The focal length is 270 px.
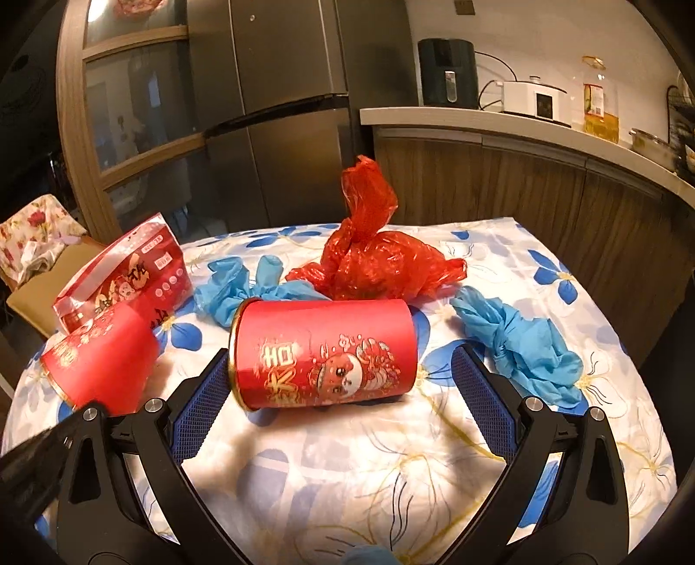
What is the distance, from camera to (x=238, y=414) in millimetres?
136

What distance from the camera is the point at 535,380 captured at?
114 mm

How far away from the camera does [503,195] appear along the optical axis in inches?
22.77

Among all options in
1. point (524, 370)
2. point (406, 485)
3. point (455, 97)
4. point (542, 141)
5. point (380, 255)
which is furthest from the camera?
point (455, 97)

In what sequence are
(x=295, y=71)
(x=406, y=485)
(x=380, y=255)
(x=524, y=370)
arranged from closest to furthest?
1. (x=406, y=485)
2. (x=524, y=370)
3. (x=380, y=255)
4. (x=295, y=71)

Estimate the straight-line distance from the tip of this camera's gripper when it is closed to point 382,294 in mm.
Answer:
61

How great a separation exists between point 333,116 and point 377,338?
64.9 cm

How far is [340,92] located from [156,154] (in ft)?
2.581

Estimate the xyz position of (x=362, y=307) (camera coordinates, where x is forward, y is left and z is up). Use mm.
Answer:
(126, -9, -15)

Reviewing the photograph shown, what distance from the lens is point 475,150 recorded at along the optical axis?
55.8 centimetres

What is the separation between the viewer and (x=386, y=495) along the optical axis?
0.303 feet

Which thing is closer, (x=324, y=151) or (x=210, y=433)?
(x=210, y=433)

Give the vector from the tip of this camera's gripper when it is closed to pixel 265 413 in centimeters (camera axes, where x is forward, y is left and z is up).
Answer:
(0.8, 4.8, -4.5)

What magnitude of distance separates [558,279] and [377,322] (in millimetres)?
254

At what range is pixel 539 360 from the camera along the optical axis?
0.378ft

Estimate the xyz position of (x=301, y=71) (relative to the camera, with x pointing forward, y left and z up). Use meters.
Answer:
(0.537, 0.112, 0.543)

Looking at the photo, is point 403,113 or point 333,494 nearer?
point 333,494

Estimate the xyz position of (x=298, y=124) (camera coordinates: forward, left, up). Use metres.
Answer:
(0.650, 0.129, 0.429)

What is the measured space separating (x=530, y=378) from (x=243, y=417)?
6.74 inches

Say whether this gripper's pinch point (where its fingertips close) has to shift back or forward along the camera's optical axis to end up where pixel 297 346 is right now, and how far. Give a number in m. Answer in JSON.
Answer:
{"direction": "back", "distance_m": 0.023}

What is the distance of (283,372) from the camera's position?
4.01 inches

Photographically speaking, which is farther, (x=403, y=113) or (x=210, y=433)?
(x=403, y=113)

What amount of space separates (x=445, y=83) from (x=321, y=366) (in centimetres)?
97.2

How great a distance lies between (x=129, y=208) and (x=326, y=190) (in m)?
0.823

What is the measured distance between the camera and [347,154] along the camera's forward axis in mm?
664

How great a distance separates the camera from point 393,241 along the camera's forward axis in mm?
178

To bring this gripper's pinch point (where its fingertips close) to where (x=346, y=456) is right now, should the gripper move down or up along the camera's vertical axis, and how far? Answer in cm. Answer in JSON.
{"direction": "down", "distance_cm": 5.5}
